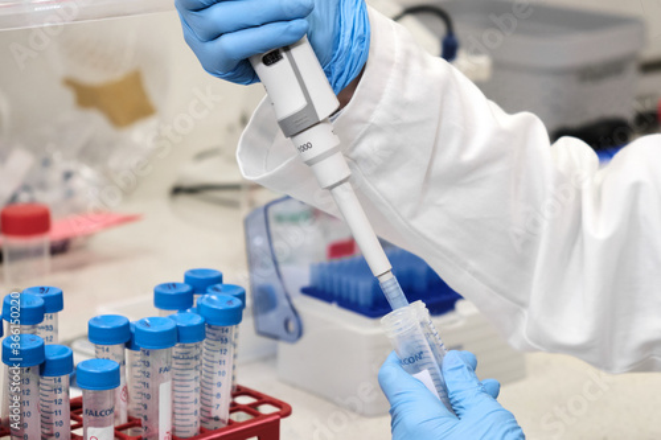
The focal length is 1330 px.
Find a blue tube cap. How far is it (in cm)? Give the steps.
Position in the image: (221, 309)
Edges: (197, 305), (242, 313)
Apparent size = √((242 - 197)² + (313 - 305)²) = 46 px
Actual size ≈ 2.3 cm
Distance from the camera = focal length · actual size / apparent size = 1330 · 2.3 / 46 = 66.5 cm
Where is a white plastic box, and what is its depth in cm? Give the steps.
Position in the image: (365, 348)
Edges: (278, 358), (521, 353)
Apparent size = √((521 - 278)² + (358 - 353)²) = 243 px
Actual size ≈ 14.9 cm
Distance from the camera = focal length · actual size / apparent size = 1330 · 14.9 / 243 = 81.6 cm
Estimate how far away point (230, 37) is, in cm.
60.4
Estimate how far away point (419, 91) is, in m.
0.676
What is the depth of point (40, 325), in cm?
67.3
